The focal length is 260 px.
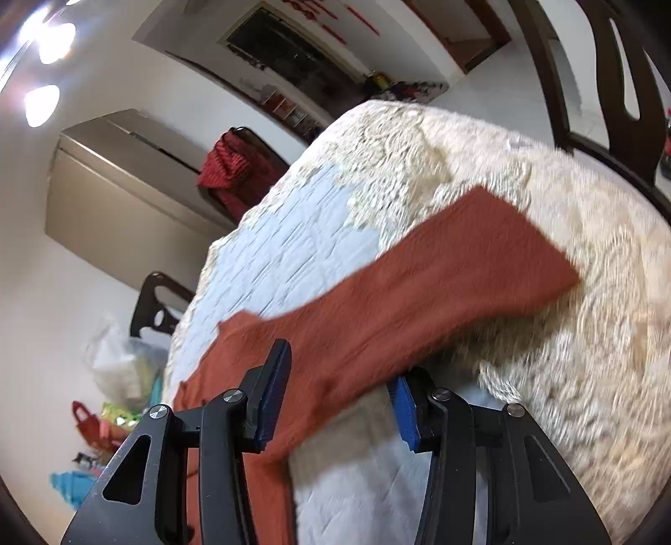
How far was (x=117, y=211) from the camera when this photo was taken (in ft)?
2.736

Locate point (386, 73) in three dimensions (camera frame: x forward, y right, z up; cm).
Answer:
(210.8, 57.6, 228.4)

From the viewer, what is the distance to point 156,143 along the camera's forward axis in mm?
1055

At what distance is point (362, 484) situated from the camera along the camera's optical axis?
94 mm

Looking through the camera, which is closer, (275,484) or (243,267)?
(275,484)

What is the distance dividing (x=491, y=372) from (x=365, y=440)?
0.219 feet

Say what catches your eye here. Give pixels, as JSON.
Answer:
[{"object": "chair", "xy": [608, 92]}]

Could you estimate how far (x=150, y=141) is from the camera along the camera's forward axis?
1.023 m

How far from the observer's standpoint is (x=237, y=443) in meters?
0.062

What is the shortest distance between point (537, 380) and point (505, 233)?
0.204ft

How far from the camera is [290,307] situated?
20.8 centimetres

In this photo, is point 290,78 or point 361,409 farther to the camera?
point 290,78

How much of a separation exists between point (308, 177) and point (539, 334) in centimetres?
31.0

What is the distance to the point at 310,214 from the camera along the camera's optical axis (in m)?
0.251

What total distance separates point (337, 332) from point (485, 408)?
83 millimetres

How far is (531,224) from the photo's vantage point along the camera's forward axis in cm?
8.6

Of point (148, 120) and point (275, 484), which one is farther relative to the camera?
point (148, 120)

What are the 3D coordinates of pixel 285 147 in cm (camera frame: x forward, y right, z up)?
(166.1, -34.6, 96.5)
